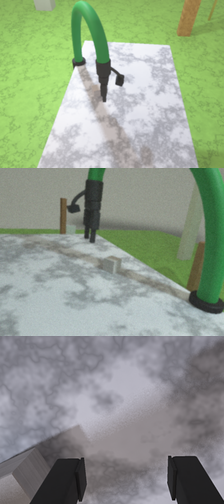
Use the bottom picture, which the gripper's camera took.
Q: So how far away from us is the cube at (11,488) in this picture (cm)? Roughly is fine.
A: Roughly 18 cm.
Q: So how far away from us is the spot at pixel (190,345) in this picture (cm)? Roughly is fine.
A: Roughly 18 cm.
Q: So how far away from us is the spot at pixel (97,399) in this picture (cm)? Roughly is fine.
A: Roughly 20 cm.
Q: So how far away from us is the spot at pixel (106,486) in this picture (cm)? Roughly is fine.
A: Roughly 23 cm.
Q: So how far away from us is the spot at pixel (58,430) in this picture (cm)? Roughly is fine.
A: Roughly 21 cm.
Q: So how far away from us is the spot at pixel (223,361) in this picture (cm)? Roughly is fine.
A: Roughly 18 cm.
